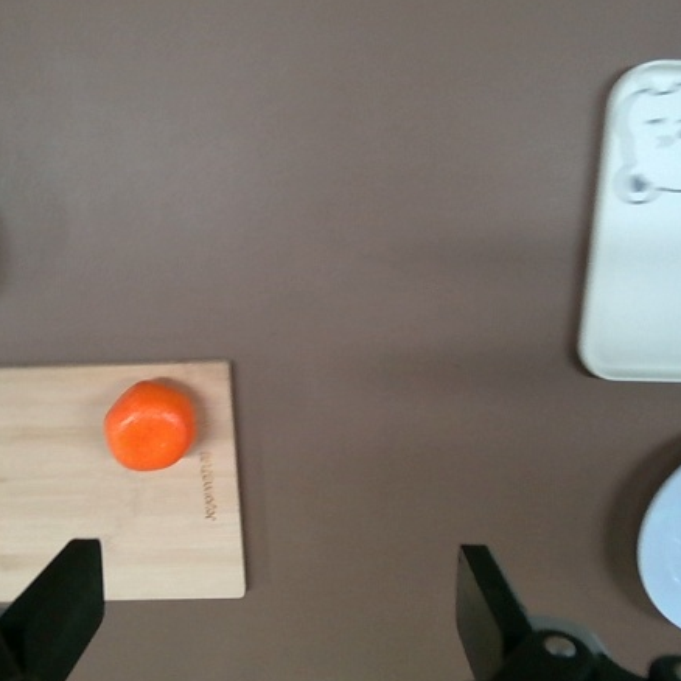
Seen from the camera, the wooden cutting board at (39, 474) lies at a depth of 55.8 centimeters.
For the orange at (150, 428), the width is 7.2 centimeters.
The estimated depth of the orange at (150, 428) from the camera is 48.6 centimeters.
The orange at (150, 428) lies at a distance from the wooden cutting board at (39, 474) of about 15.3 centimeters.
